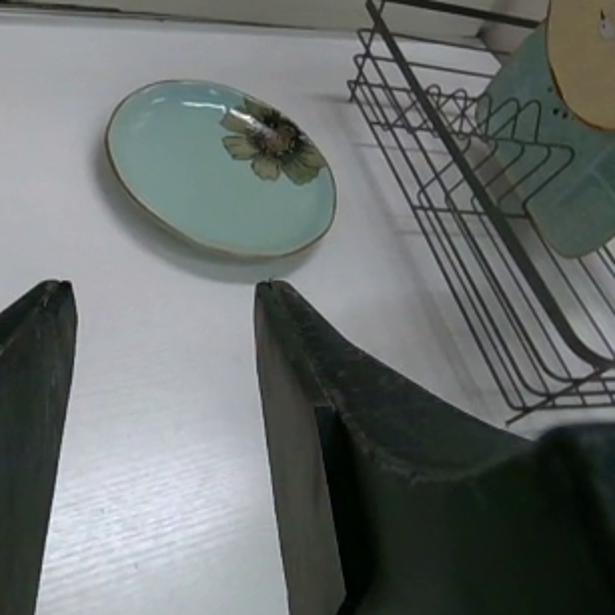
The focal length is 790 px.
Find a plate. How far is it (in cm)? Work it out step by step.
Pixel: (207, 155)
Edges: (113, 115), (329, 223)
Span in pixels = √((329 - 113)² + (223 - 115)²) = 241 px
Physical span ≈ 19.8 cm
Depth = focal length × physical span / span in pixels = 790 × 19.8 / 241 = 64.9 cm
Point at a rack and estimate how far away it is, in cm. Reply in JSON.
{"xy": [611, 327], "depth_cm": 69.2}
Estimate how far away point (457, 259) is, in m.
0.682
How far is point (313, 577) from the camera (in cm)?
8.2
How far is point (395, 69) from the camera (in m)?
0.878
